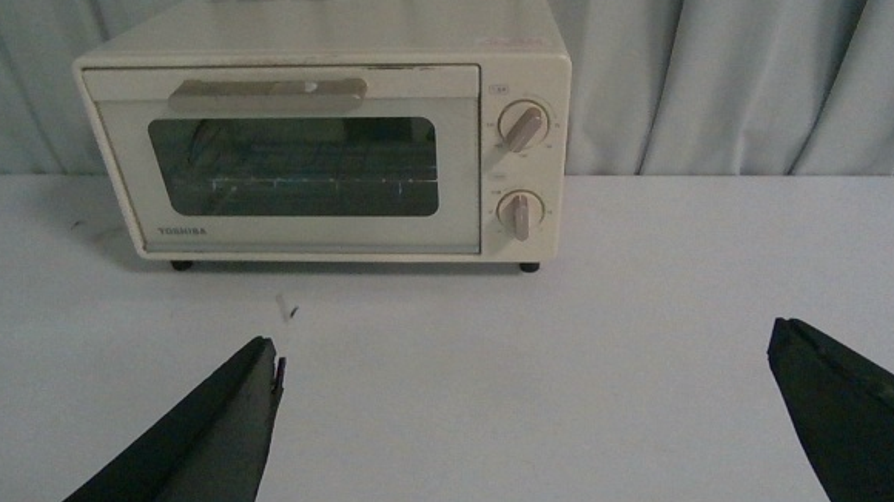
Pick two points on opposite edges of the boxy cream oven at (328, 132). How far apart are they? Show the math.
Physical span ≈ 32.9 cm
Edge pixels: (96, 132), (564, 132)
Span in pixels = 564 - 96 = 468 px
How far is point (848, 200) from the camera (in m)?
0.652
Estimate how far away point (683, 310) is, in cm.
50.4
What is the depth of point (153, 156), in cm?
44.8
